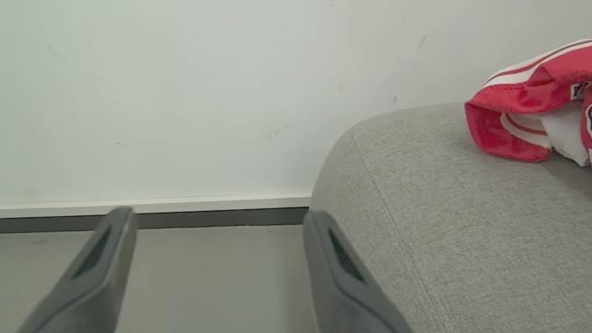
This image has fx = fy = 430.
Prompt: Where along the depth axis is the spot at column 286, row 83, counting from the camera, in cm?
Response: 71.1

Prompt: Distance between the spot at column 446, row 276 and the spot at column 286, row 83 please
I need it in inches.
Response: 19.0

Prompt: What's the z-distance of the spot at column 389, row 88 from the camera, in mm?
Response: 734

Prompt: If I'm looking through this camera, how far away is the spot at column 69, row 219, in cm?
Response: 79.1

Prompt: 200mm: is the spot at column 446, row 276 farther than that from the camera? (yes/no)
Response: yes

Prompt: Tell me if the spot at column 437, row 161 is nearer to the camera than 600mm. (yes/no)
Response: yes

